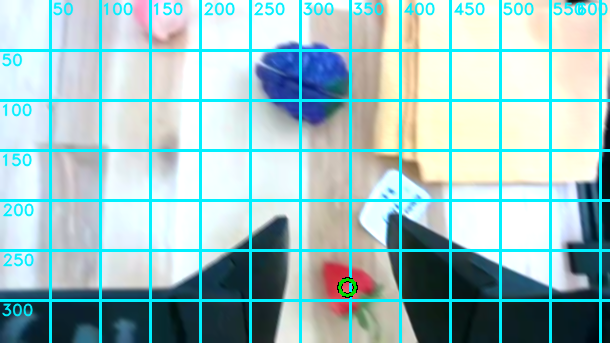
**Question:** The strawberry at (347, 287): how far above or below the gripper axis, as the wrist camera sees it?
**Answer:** down 7.3cm

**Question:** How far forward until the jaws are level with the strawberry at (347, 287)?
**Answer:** 5.7cm

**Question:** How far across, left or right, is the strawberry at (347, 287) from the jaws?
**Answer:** right 1.4cm

